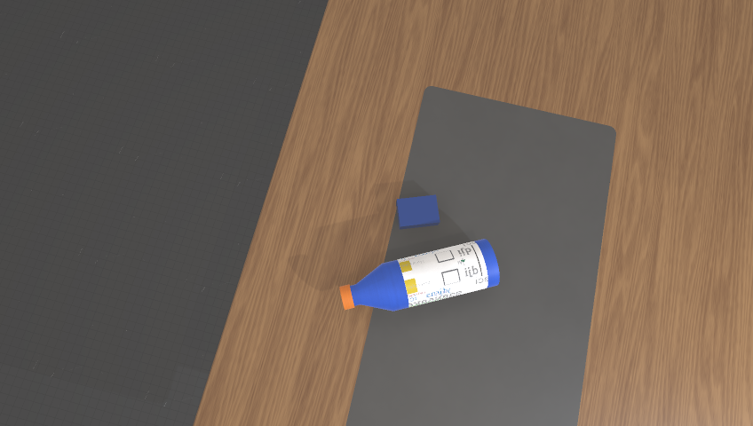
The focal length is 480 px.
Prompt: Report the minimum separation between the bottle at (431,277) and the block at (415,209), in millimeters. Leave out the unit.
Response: 37

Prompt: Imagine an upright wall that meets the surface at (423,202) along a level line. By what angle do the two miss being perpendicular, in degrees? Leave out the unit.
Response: 0

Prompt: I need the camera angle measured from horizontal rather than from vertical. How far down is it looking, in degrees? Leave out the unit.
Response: 77

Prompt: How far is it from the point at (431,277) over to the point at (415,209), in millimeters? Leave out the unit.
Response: 104

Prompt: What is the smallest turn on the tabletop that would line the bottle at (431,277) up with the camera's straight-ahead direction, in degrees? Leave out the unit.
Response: 72

